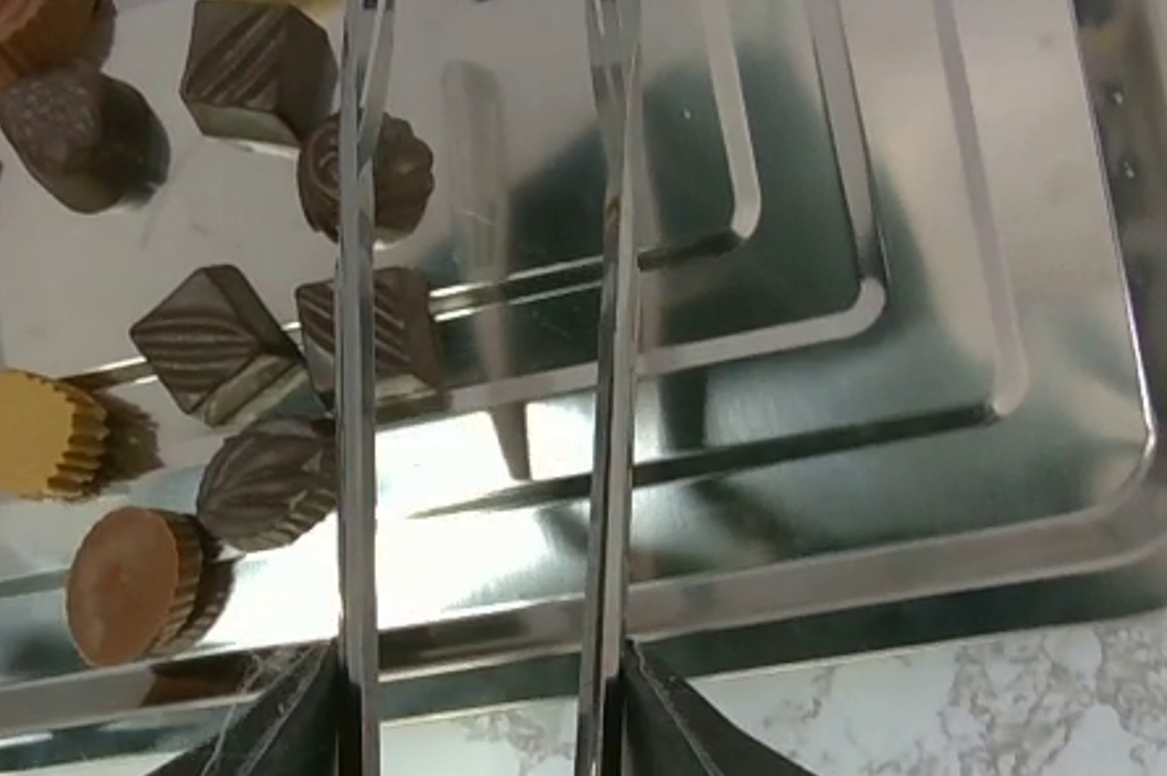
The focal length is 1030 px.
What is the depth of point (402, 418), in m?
0.22
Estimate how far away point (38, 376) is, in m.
0.22
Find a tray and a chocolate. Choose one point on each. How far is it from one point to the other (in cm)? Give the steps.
Tray: at (955, 334), depth ≈ 20.4 cm
Chocolate: at (263, 64), depth ≈ 21.4 cm
Gap in the image plane ≈ 15.2 cm
Depth gap = 21.4 − 20.4 = 1.0 cm
Total distance = √(gap in the image plane² + depth gap²) = √(15.2² + 1.0²) = 15.2 cm
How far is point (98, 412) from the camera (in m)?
0.23
